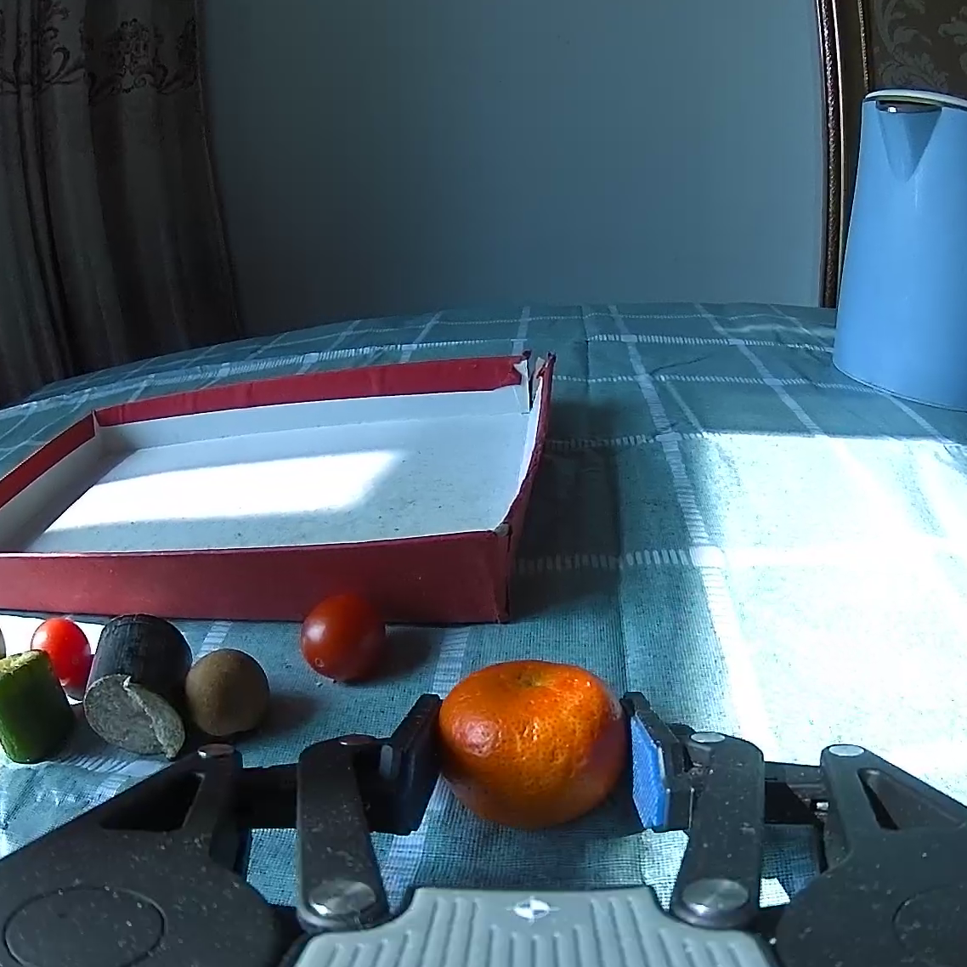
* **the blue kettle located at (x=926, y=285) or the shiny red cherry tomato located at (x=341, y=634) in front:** The shiny red cherry tomato.
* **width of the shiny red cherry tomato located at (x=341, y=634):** 26mm.
